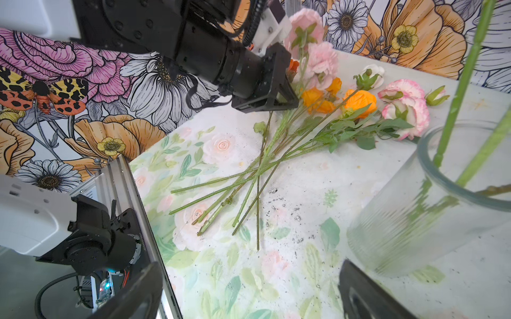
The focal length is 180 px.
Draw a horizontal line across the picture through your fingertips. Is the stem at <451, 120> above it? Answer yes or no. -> Yes.
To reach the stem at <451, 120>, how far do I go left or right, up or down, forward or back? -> The move is 144 mm right, 60 mm up and 65 mm forward.
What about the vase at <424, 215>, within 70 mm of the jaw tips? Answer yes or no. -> No.
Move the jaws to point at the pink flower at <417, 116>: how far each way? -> Needs 293 mm right and 25 mm up to point at the pink flower at <417, 116>.
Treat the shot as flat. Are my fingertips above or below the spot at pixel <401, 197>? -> The fingertips appear below the spot at pixel <401, 197> in the shot.
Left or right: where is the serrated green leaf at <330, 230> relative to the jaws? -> right
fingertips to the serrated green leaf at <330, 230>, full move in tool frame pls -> The fingertips will meet the serrated green leaf at <330, 230> after a gripper-frame move of 137 mm right, 133 mm down and 159 mm forward.
